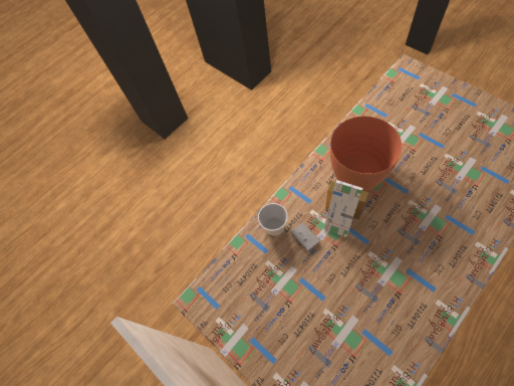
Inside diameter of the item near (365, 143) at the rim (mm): 202 millimeters
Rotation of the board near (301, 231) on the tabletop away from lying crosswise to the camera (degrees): 53 deg
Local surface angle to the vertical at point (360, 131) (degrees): 7 deg
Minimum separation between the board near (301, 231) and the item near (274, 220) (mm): 23 millimeters
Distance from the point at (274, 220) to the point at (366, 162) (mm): 374 millimeters
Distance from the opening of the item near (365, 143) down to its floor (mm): 165 millimeters
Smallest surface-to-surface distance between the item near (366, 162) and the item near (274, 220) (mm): 196 millimeters
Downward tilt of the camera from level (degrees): 62 deg
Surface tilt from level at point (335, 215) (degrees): 64 deg
